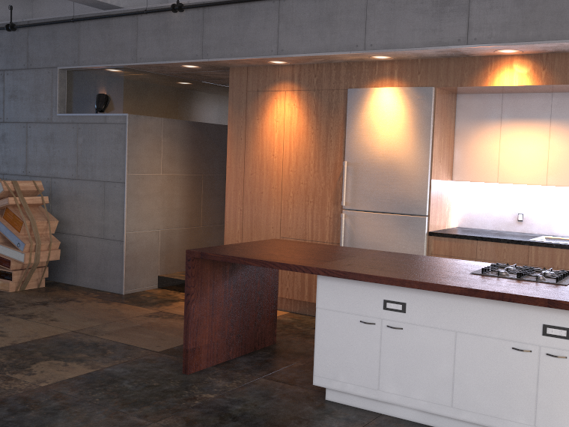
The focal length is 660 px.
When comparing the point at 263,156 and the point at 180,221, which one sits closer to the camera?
the point at 263,156

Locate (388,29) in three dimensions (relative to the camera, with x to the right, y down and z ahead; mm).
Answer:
(950, -1678, 5978)

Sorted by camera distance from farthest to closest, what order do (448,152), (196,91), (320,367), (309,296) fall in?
(196,91), (309,296), (448,152), (320,367)

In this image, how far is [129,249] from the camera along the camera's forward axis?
8.18 m

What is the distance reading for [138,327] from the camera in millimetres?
6594

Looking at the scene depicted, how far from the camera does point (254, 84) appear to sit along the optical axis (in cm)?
750

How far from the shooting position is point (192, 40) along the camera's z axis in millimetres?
7361

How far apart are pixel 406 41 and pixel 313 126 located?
5.11 ft

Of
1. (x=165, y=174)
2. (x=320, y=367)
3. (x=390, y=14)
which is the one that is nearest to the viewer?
(x=320, y=367)

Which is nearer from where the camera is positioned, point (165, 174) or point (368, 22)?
point (368, 22)

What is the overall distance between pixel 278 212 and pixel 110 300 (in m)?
2.19

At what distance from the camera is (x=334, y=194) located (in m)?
6.96

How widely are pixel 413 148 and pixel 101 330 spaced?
3.43 m

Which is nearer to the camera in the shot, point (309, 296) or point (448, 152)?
point (448, 152)

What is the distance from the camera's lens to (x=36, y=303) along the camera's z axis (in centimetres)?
755

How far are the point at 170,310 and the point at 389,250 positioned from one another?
2513 mm

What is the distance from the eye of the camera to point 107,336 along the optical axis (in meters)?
6.25

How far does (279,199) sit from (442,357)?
11.8 feet

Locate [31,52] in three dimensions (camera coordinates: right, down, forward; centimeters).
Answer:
(-327, -208, 896)

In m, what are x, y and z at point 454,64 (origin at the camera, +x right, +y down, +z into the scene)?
(1.60, -1.41, 6.14)

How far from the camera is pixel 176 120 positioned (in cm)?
863

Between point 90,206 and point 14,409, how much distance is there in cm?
423

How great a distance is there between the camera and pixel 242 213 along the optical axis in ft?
25.2
